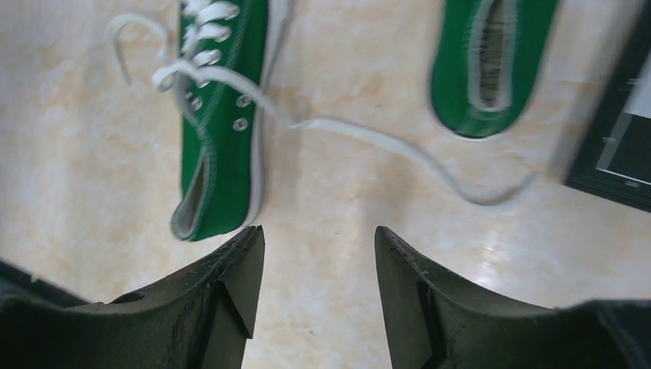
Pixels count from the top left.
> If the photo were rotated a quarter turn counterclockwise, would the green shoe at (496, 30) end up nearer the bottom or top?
top
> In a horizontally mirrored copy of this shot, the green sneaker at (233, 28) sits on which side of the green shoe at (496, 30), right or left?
right
